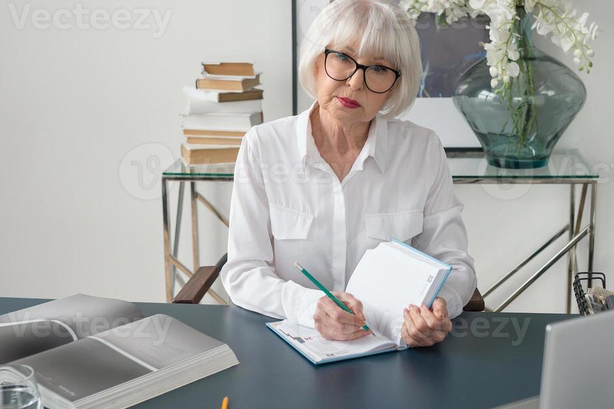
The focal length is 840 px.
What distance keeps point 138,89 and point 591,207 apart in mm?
1645

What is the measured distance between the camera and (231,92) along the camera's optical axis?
274 centimetres

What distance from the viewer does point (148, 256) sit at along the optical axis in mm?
3216

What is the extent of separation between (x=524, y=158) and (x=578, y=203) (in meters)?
0.52

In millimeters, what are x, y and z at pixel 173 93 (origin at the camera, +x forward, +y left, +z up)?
(3079, 479, 400)

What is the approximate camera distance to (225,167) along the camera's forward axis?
2709 millimetres

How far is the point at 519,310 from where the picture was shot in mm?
3253

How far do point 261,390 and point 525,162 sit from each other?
1.53 m

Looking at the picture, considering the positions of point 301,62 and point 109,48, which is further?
point 109,48

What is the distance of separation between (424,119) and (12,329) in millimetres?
1732

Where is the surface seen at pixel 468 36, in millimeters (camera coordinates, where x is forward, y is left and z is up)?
(2834, -552, 577)

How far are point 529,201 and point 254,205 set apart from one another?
1405 millimetres

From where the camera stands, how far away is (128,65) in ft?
10.1

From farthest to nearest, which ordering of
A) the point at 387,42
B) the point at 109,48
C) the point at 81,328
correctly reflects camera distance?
the point at 109,48 → the point at 387,42 → the point at 81,328

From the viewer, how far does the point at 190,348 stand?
4.75ft

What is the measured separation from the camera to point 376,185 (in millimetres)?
2024

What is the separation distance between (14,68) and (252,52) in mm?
876

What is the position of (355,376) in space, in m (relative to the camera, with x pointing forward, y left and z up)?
(1.39, -0.08, -0.28)

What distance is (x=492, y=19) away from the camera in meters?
2.48

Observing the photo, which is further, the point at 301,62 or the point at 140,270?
the point at 140,270

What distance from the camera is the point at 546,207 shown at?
3.01 meters

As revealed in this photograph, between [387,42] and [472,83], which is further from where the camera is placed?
[472,83]

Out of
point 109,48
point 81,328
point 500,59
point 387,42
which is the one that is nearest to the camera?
point 81,328
